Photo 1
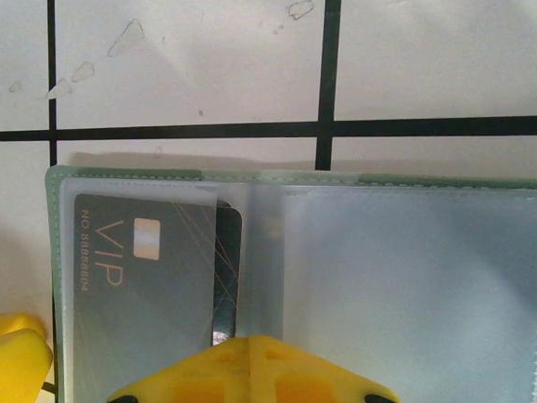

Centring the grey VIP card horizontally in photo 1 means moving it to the right.
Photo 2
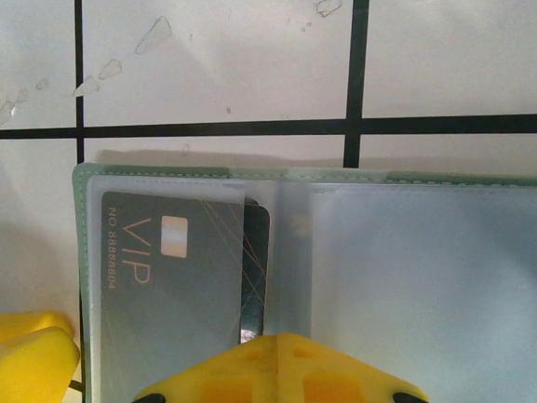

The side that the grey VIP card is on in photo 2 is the left.
